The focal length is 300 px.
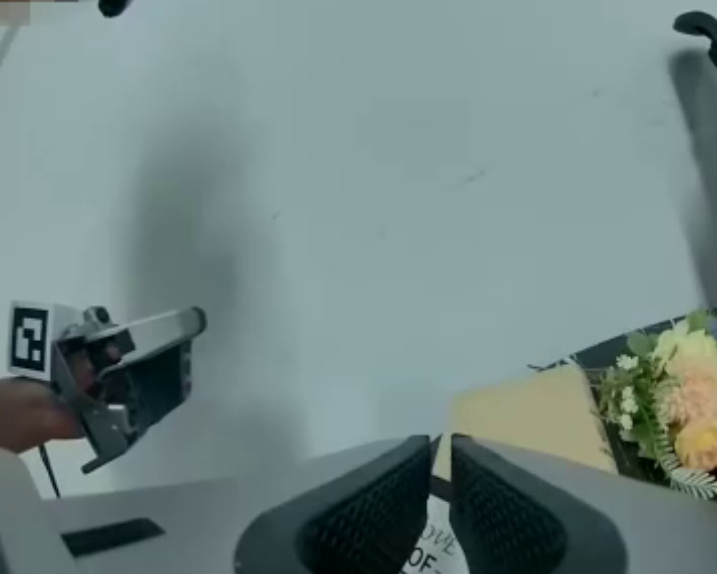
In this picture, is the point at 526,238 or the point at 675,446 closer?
the point at 675,446

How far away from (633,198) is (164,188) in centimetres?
80.0

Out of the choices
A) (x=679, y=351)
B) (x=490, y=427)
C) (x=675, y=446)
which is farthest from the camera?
(x=490, y=427)

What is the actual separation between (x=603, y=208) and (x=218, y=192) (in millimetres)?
625

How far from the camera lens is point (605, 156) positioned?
37.3cm

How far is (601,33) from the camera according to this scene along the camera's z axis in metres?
0.33

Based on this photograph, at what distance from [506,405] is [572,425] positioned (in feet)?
0.28

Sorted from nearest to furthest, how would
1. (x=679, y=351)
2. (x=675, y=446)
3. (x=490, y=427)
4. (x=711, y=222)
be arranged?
(x=675, y=446) < (x=679, y=351) < (x=490, y=427) < (x=711, y=222)

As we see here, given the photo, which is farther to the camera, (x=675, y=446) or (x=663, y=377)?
(x=663, y=377)

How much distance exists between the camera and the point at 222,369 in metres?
0.50

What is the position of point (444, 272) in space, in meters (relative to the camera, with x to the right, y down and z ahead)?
(0.126, -0.021, 0.437)

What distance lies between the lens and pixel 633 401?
170 millimetres

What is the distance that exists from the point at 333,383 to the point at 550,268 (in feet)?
1.29

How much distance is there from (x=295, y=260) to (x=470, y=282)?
0.27 metres

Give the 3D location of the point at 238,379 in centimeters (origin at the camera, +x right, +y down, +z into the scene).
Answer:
(-20.1, 15.1, 50.2)

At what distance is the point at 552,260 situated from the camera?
0.41 meters

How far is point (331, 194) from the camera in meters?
0.44

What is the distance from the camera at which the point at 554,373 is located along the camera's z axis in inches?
11.32

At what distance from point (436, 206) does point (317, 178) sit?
0.591 feet

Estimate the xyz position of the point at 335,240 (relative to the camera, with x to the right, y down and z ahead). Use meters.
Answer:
(-0.035, -0.067, 0.451)

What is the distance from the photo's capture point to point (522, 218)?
41.0 cm

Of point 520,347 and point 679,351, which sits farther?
point 520,347

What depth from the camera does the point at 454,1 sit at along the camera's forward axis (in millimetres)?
371
